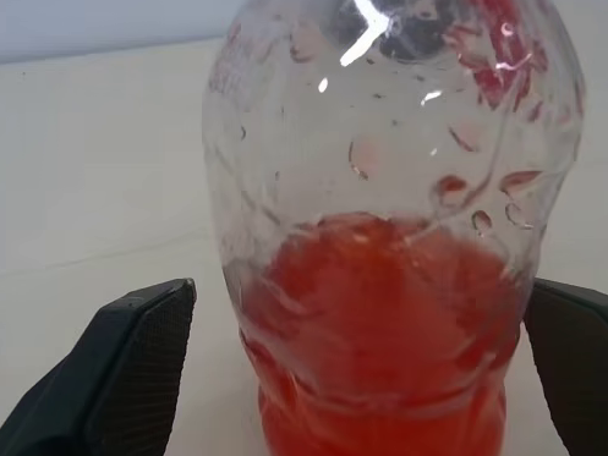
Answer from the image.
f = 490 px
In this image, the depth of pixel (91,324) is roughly 0.074 m.
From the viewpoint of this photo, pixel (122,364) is 0.066 m away.
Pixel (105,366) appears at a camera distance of 0.064 m.
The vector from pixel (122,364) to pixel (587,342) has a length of 0.071 m.
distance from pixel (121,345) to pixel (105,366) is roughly 0.005 m
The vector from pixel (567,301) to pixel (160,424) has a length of 0.072 m.
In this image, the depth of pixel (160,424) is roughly 0.078 m.
